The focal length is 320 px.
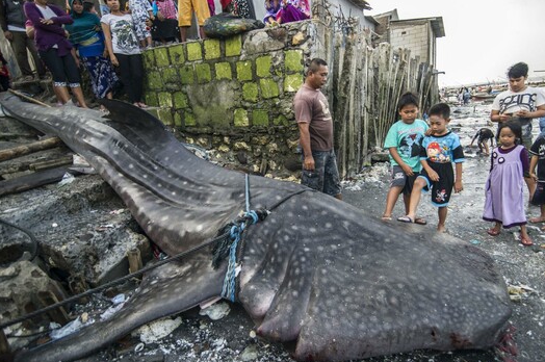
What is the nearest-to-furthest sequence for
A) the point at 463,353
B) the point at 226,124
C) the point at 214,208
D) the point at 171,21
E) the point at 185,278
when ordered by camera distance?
the point at 463,353 < the point at 185,278 < the point at 214,208 < the point at 226,124 < the point at 171,21

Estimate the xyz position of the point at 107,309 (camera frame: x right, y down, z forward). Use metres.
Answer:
(-1.33, 1.04, 2.59)

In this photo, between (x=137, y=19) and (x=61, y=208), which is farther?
(x=137, y=19)

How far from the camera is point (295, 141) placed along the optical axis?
5001mm

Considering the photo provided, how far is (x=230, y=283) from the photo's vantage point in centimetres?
226

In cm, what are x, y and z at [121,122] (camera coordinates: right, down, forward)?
(-189, -73, 403)

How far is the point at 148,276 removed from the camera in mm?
2642

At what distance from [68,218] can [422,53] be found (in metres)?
23.5

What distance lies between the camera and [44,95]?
6.62 m

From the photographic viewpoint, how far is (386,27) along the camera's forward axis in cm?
2016

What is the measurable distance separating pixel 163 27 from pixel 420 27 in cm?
2010

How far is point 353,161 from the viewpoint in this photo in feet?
19.3

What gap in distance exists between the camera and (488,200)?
12.5 ft

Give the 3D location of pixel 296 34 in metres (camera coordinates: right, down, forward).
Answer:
(0.35, -2.07, 4.58)

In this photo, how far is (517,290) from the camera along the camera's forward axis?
2658mm

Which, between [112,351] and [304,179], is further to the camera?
[304,179]

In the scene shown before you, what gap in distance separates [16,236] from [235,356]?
2.18m

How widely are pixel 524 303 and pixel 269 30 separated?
439cm

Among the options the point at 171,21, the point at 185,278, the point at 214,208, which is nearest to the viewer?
the point at 185,278

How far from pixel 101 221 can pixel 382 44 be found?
6306mm

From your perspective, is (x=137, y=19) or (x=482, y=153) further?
(x=482, y=153)

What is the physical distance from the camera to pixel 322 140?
4.17m

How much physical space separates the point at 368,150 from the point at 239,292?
523cm
